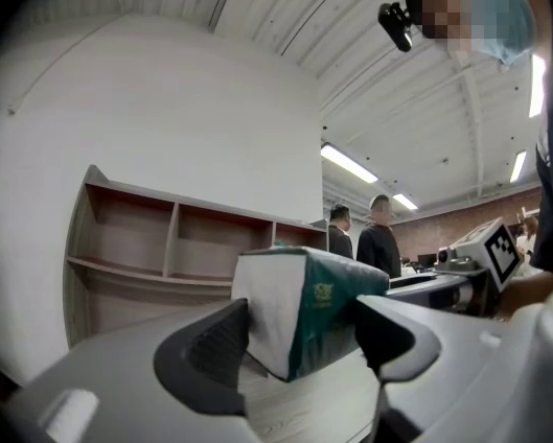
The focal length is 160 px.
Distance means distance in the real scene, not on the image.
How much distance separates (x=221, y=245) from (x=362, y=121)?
2.121 metres

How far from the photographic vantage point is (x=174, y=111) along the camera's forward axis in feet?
1.868

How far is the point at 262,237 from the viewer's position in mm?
606

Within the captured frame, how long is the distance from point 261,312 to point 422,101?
2.350 m

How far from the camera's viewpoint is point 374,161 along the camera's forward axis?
7.507ft

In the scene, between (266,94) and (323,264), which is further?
(266,94)

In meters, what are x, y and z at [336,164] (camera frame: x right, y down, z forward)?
(0.987, -0.974, 2.450)

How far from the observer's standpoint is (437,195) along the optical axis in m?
2.793

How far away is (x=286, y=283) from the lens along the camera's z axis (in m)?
0.093

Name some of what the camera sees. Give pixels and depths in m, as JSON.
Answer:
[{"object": "pack", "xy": [310, 308], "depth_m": 0.084}]

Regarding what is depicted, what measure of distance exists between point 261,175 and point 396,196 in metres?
3.310

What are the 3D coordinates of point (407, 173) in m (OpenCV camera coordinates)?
(2.496, -0.949, 2.373)

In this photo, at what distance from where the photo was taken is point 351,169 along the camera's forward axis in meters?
2.000

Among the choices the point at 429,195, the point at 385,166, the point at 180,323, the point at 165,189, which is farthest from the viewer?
the point at 429,195

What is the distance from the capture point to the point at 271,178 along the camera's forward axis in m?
0.732

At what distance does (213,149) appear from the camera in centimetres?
62.9

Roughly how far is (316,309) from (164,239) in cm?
57.9

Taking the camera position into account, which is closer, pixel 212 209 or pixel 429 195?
pixel 212 209
